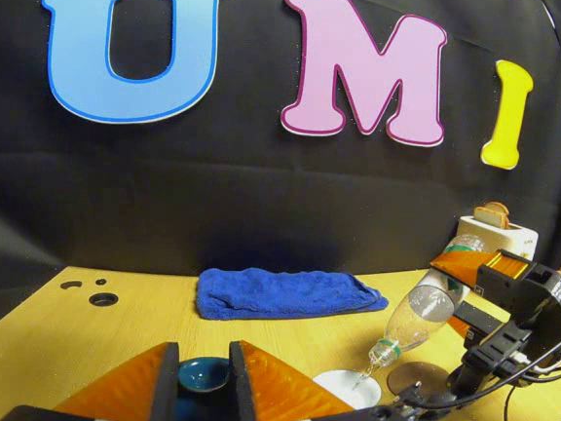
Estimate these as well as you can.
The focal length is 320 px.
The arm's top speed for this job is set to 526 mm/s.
> i need the depth for the yellow wooden table located at column 79, row 332
In centimetres, please. Digits only.
33
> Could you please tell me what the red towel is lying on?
The towel is blue, on the table.
> How far is the blue towel located at column 290, row 292 from me, looking through this camera? In centimetres, please. Digits only.
55
> Which is the more distant of pixel column 310, row 401 and the point located at column 203, row 374?
point located at column 203, row 374
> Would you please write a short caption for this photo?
Robot grippers work at a wooden table with a folded towel and a tilted clear bottle, before a black backdrop with colourful letters.
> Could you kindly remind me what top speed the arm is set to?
The arm's top speed is set to 526 mm/s.
> i need the depth for pixel column 303, row 102
In centimetres, please. Digits only.
48
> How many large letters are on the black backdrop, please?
There are three large letters on the backdrop.
